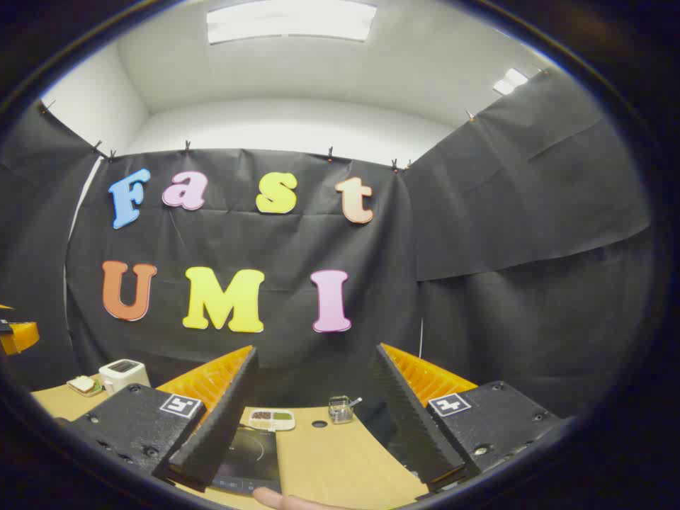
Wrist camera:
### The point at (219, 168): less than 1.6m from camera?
Yep.

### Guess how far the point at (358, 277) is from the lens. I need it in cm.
102.3cm.

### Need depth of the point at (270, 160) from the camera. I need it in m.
1.098m.

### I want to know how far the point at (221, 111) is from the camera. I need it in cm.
143.2cm.

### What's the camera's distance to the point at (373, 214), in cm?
115.2cm.

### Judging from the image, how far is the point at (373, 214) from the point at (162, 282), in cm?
108.8cm.

